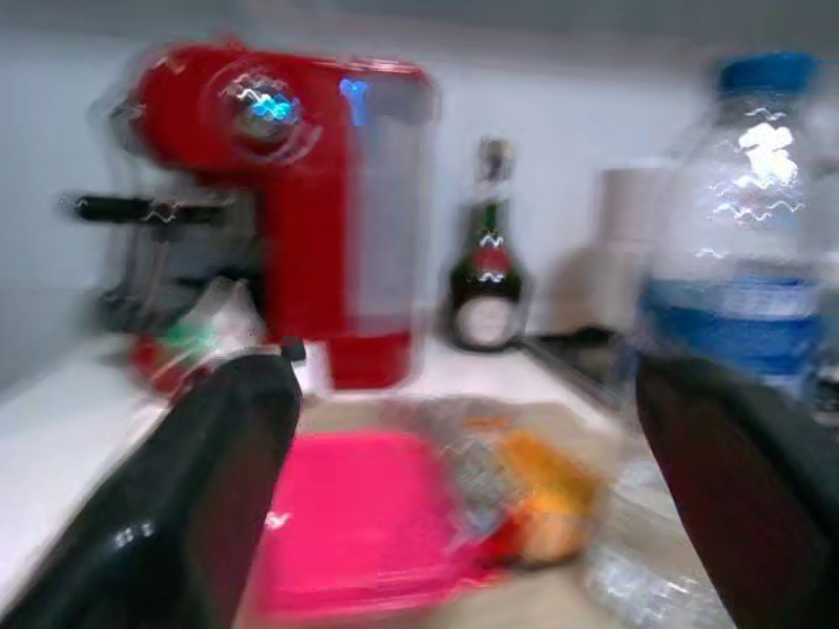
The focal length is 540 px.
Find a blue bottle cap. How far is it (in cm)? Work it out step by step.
Pixel: (776, 72)
Opposite edges: (768, 54), (768, 92)
Size in pixels = 92 − 54 = 38 px
Real size ≈ 1.3 cm
Distance from the camera = focal length × real size ÷ size in pixels = 540 × 1.3 ÷ 38 = 18.5 cm
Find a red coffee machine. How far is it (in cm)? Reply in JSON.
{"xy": [321, 136], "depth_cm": 43.0}
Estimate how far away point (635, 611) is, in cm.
22.0
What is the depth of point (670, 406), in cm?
8.7
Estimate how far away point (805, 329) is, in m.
0.186
